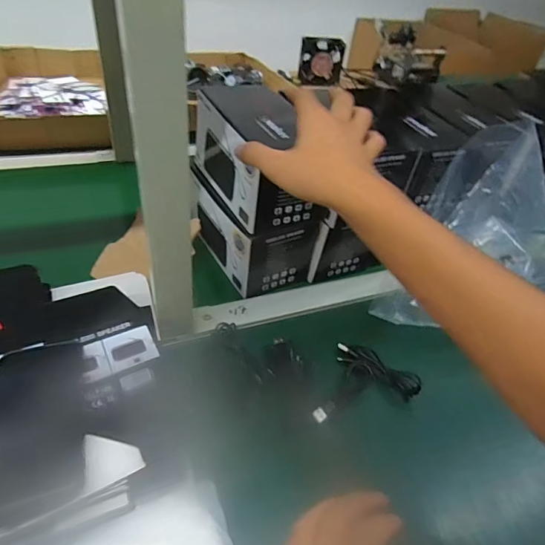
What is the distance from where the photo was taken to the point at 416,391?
0.458 m

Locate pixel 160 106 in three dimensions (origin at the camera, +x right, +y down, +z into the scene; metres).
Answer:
(-0.084, -0.124, 0.310)

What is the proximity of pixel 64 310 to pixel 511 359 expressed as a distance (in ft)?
1.553

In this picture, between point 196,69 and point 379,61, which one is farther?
point 379,61

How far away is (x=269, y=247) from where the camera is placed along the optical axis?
1.704ft

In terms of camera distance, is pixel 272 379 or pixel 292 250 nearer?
pixel 272 379

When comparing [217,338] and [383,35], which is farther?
[383,35]

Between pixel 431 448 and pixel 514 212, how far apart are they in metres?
0.274

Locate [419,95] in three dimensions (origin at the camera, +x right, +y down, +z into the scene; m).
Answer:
(0.453, -0.544, 1.279)

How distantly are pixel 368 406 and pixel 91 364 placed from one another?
0.292 meters

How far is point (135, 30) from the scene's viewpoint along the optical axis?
0.275m

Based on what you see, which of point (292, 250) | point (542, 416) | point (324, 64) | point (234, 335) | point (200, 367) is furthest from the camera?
point (324, 64)

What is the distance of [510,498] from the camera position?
39.9cm

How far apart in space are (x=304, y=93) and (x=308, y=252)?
0.228 metres

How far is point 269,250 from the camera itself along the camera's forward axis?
0.522 m

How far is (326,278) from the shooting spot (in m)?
0.614

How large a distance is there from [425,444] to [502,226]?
0.254m

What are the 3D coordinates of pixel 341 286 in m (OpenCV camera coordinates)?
(0.094, 0.020, 0.566)

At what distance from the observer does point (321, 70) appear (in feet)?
4.132

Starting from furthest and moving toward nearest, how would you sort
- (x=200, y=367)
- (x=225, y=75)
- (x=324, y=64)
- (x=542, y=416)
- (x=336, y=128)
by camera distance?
(x=324, y=64), (x=225, y=75), (x=200, y=367), (x=336, y=128), (x=542, y=416)

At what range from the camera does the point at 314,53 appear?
1.233 metres

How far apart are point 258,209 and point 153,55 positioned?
8.44 inches

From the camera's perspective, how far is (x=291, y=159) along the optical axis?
34.1cm
